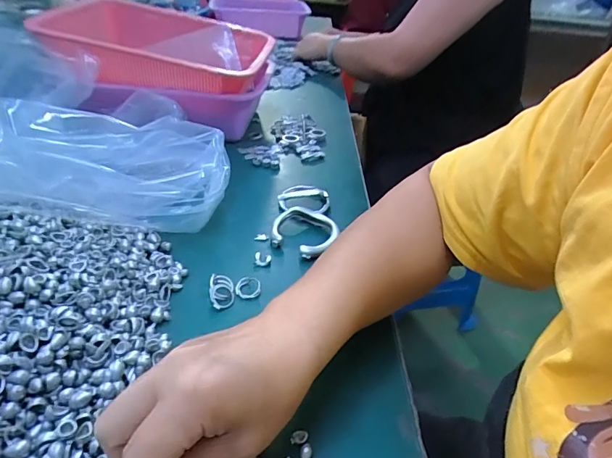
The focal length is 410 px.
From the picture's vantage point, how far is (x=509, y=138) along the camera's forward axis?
10.23 inches

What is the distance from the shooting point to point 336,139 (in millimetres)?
611

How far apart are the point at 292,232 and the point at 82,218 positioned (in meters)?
0.198

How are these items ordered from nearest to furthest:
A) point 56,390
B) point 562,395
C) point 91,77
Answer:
point 562,395, point 56,390, point 91,77

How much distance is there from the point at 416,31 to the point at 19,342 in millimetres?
718

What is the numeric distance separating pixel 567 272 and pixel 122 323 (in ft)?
0.938

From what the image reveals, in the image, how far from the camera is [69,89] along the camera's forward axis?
523 millimetres

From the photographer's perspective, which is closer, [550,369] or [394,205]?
[550,369]

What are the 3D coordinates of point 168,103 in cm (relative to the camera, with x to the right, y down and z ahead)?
(-17.1, -15.7, 51.3)

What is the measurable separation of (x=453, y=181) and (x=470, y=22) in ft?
1.849

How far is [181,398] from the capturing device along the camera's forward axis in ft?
0.617

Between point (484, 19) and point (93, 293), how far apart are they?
2.445ft

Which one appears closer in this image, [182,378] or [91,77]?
[182,378]

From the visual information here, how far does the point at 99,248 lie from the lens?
13.78 inches

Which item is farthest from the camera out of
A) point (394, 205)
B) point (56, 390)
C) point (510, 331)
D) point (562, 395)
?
point (510, 331)

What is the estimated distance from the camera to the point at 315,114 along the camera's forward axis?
676 mm

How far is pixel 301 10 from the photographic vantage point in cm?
96.7

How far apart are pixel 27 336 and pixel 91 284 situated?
5.8 centimetres

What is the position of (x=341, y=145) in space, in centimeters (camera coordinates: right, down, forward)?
(5.1, -12.2, 59.9)

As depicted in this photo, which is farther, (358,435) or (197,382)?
(358,435)

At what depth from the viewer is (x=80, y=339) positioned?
0.281 m

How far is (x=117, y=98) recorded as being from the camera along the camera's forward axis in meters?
0.546

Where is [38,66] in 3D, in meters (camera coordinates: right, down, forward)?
(-0.326, -0.199, 0.502)
